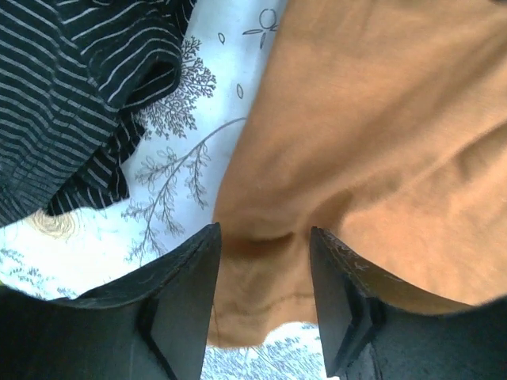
### In the picture, is the brown fabric located at 419,146 further left or further right than the black garment located at 48,66?
right

### Tell me if the black garment located at 48,66 is up or down from the brown fabric located at 419,146 in this photo.
up

